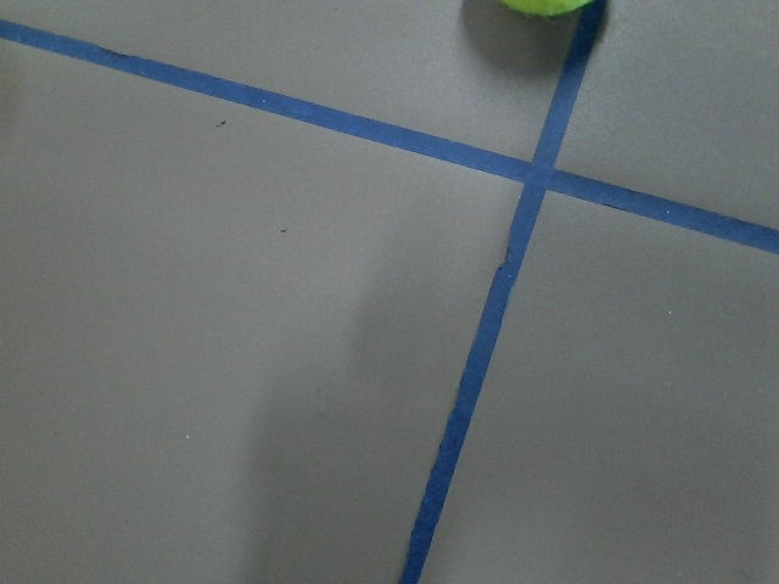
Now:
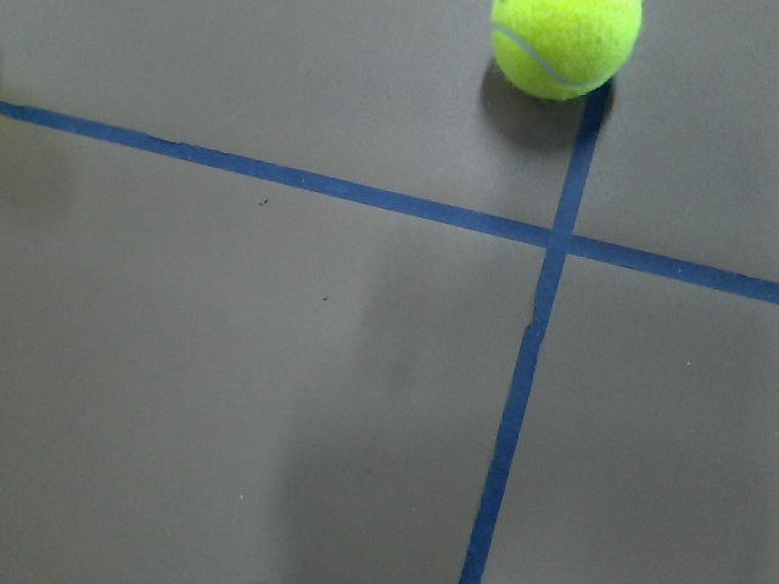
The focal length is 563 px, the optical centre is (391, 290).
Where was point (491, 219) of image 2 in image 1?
[466, 149]
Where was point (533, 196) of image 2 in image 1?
[514, 125]
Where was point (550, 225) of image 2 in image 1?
[531, 158]
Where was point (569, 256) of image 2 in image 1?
[548, 192]
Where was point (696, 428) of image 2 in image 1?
[674, 383]
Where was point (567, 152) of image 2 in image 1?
[554, 77]
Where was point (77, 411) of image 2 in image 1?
[18, 342]
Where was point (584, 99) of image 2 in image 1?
[576, 17]
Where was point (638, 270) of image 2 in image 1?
[622, 210]
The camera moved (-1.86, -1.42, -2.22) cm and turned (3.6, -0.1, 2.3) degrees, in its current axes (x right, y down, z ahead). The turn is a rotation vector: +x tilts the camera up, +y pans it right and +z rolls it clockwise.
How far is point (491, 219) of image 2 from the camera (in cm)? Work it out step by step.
Same point in image 1: (466, 149)
Lens distortion: small
Corrected for the turn = (466, 149) rotated by (-3.6, 0.1, -2.3) degrees = (461, 183)
Parallax in y = 183 − 219 = -36 px
Pixels from centre = 183 − 290 = -107 px
Depth = (focal length × move down − pixels from centre × move ahead) ÷ parallax = (563 × (-1.42) − (-107) × (-2.22)) ÷ (-36) = (-799.46 − 237.54) ÷ (-36) = -1037 ÷ (-36) = 28.8 cm
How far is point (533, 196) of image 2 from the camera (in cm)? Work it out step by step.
Same point in image 1: (514, 125)
Lens distortion: small
Corrected for the turn = (514, 125) rotated by (-3.6, 0.1, -2.3) degrees = (507, 158)
Parallax in y = 158 − 196 = -38 px
Pixels from centre = 158 − 290 = -132 px
Depth = (focal length × move down − pixels from centre × move ahead) ÷ parallax = (563 × (-1.42) − (-132) × (-2.22)) ÷ (-38) = (-799.46 − 293.04) ÷ (-38) = -1092.5 ÷ (-38) = 28.8 cm
